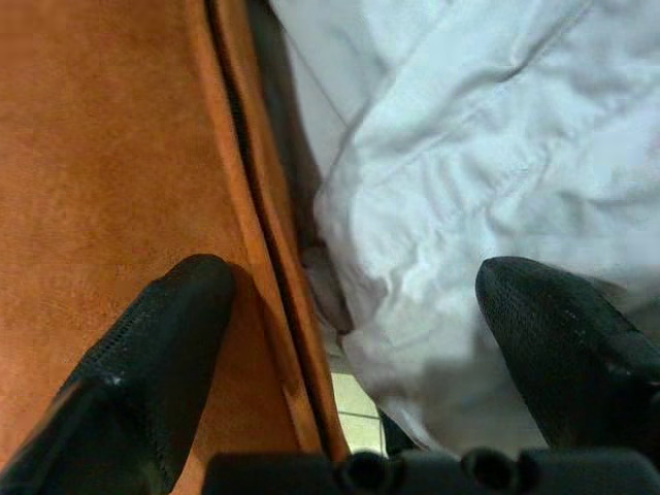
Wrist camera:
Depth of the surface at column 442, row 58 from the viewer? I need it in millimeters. 108 mm.
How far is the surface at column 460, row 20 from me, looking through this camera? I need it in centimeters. 10.6 cm.
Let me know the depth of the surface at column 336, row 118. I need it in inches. 5.3 in.
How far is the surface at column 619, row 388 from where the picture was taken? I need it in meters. 0.061 m.
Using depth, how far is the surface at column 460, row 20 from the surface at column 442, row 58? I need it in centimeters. 1.0 cm.
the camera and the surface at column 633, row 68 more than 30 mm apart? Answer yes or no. Yes.
